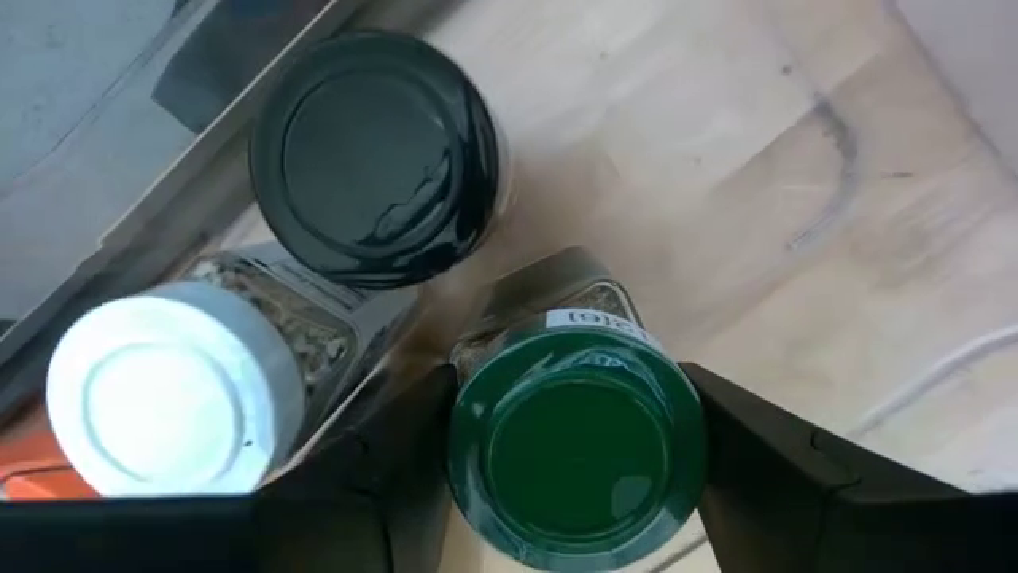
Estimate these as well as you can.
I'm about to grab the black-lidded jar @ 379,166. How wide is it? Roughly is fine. about 44 mm
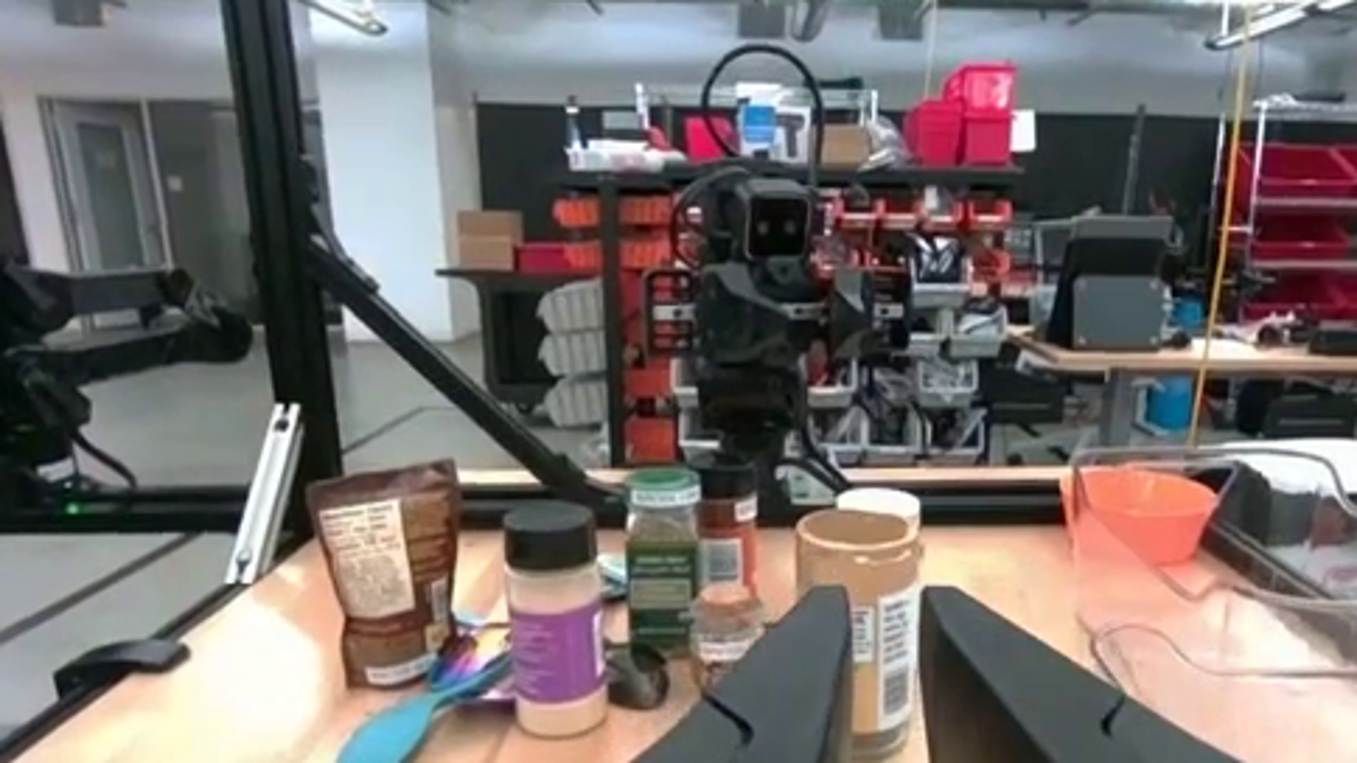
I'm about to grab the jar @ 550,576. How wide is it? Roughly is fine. about 42 mm
